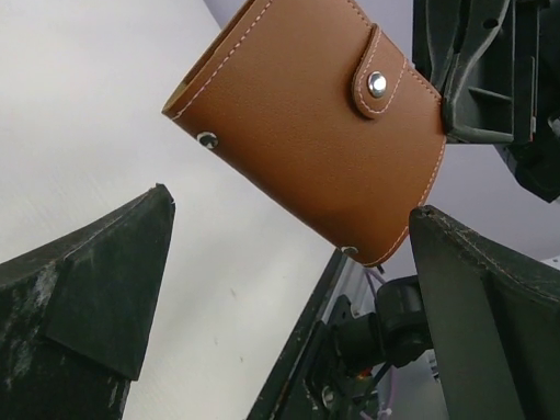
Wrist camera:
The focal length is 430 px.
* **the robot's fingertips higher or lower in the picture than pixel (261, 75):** lower
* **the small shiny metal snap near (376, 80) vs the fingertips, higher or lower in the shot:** higher
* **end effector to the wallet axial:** 31 millimeters
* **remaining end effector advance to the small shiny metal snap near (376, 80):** 45 millimeters
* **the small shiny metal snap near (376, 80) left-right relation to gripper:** right
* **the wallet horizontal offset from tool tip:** right: 4 millimeters
